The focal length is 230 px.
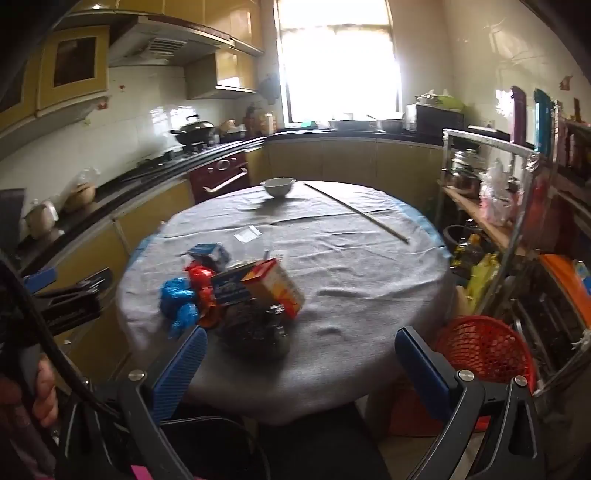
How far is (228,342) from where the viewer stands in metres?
0.270

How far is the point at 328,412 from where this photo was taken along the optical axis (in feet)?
0.781

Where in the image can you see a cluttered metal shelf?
(491, 207)

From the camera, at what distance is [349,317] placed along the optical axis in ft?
1.088

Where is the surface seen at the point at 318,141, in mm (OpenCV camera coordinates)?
(147, -899, 1557)

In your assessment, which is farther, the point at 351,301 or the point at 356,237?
the point at 356,237

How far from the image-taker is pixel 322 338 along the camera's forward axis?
306mm

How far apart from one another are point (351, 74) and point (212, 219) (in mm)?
2070

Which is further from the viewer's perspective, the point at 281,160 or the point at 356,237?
the point at 281,160

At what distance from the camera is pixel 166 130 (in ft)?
4.055

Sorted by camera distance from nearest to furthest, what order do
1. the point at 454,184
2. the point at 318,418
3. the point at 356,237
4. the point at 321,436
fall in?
1. the point at 321,436
2. the point at 318,418
3. the point at 356,237
4. the point at 454,184

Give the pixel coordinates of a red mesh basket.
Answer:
[486, 349]

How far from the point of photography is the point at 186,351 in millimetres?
85

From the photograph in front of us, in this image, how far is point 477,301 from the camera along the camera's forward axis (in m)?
0.642

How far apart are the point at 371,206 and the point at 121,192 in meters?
0.887

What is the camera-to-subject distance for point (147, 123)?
1.058 m

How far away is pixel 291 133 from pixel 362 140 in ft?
1.804

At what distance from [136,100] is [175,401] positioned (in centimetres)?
168.0

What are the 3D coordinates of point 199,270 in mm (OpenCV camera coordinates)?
(-181, 19, 385)
